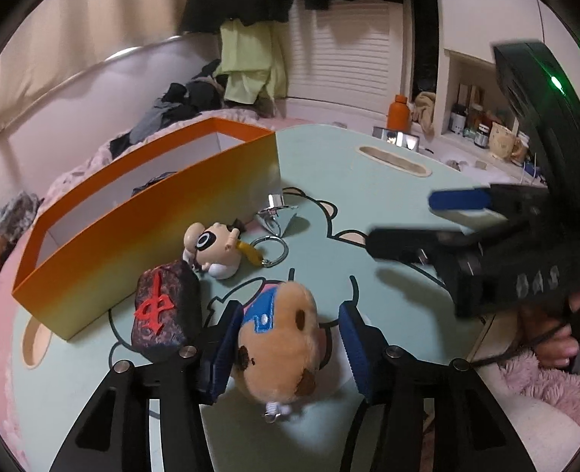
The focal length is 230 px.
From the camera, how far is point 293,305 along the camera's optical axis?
93 mm

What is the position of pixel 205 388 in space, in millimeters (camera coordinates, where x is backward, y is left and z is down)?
(-58, 27, 47)

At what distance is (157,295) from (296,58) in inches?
42.40

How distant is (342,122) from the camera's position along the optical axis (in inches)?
33.95

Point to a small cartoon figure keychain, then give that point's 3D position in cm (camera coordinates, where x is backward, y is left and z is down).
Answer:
(213, 247), at (-13.4, 4.6, 0.7)

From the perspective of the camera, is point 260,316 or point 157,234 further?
point 157,234

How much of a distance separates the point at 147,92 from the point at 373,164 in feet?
4.332

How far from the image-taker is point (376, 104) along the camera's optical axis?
713mm

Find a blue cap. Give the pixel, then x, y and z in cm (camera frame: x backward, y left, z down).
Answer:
[260, 312], at (-9.2, 1.2, 3.1)

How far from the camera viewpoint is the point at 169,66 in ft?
3.032

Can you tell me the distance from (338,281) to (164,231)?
0.119 m

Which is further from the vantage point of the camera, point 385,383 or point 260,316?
point 260,316

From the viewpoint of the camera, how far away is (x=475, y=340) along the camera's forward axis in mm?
98

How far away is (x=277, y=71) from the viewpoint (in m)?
0.865

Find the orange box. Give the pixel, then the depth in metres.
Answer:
(141, 232), 0.128 metres

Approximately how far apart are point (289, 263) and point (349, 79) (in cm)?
86.4

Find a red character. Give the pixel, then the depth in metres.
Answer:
[156,297], 0.111 metres

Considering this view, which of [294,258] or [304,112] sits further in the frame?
[304,112]

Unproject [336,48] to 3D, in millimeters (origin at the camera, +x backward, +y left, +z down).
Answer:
(-667, -173, -717)

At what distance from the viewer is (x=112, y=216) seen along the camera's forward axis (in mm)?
110

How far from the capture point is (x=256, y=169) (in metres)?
0.167
